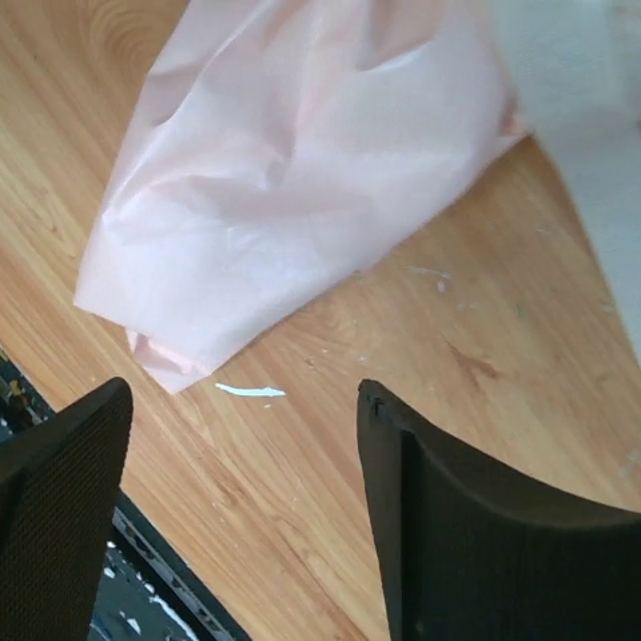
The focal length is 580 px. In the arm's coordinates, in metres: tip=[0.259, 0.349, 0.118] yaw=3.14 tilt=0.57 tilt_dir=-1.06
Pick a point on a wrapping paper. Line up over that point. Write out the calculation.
Wrapping paper: pixel (325, 119)
Where the gripper would land: (295, 322)
Gap right in the picture ≈ 0.010 m
Gap up in the picture ≈ 0.065 m
Picture right, in the arm's axes = (cos(yaw), sin(yaw)) = (cos(3.14), sin(3.14)) = (-1.000, 0.002)
Picture up, in the arm's axes = (-sin(yaw), cos(yaw)) = (-0.002, -1.000)
Move = gap right × picture right + gap up × picture up = 0.010 × (-1.000, 0.002) + 0.065 × (-0.002, -1.000) = (-0.010, -0.065) m
New position = tip + move = (0.259, 0.349) + (-0.010, -0.065) = (0.249, 0.284) m
Distance to move = √((-0.010)² + (-0.065)²) = 0.066 m
Already lined up (within 0.02 m)? 0.066 ≥ 0.02, so no
